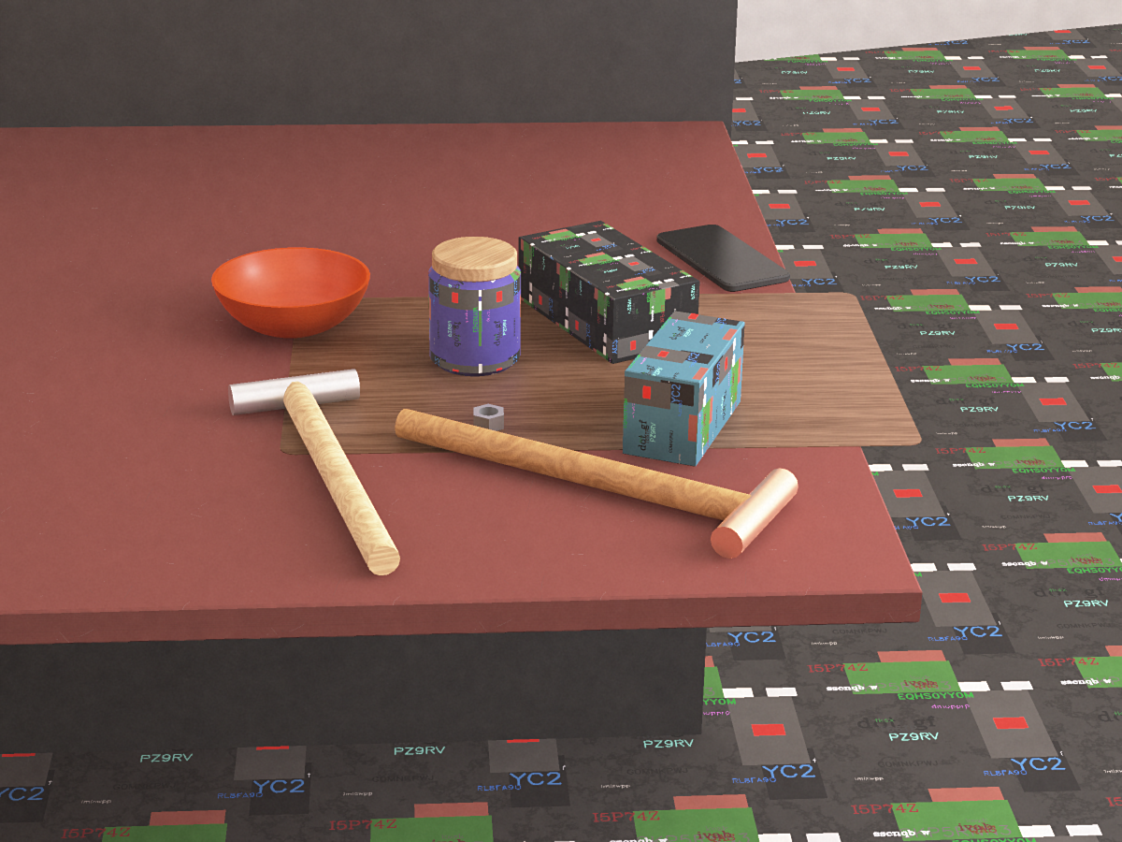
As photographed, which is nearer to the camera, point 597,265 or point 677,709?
point 597,265

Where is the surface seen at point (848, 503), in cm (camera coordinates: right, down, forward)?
(23.0, 6.6, 174.7)

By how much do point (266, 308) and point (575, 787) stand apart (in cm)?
112.5

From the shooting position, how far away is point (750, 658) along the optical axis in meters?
3.174

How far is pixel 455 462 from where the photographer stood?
1803 millimetres

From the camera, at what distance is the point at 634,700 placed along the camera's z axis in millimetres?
2966

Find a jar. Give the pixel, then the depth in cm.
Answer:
[474,306], 191.5 cm

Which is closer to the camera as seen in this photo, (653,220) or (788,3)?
(653,220)

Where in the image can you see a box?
(683, 388)

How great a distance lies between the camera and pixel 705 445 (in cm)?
181.8

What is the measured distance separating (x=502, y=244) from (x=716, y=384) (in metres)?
0.258

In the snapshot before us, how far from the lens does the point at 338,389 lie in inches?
74.24

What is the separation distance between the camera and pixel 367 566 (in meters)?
1.630

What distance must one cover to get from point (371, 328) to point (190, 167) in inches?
19.66

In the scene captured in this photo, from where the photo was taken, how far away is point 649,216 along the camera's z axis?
2.320 meters

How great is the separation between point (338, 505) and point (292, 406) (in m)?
0.172

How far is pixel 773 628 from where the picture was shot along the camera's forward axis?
3250mm

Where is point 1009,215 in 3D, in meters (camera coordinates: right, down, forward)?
(0.988, -0.452, 4.819)

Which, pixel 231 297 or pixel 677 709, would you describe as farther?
pixel 677 709
